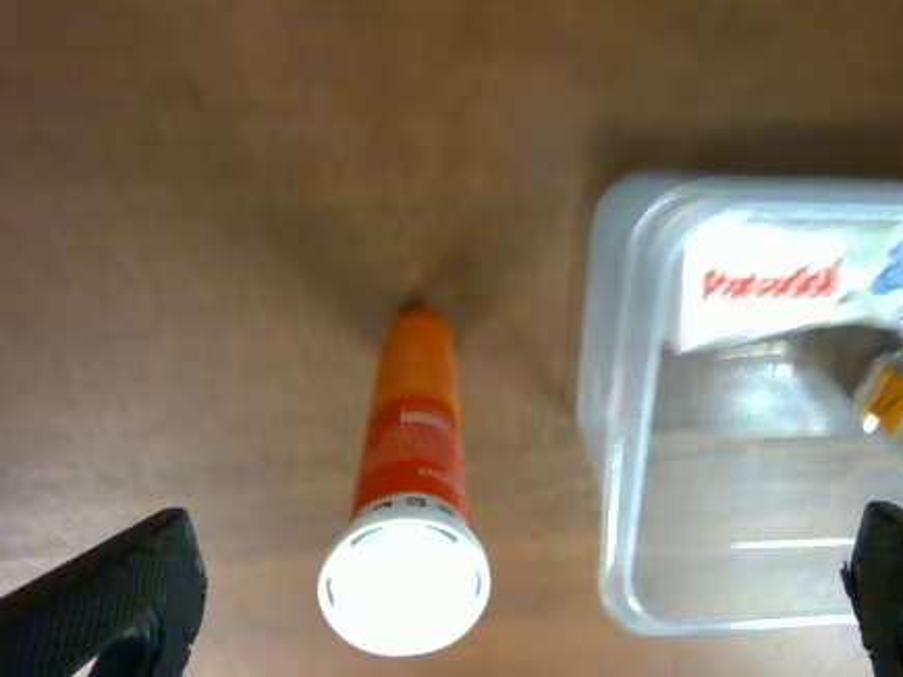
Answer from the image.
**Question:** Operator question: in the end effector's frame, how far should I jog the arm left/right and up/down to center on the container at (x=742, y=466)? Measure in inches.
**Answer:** 3.8 in to the right and 5.1 in down

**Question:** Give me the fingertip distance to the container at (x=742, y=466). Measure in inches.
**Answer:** 9.3 in

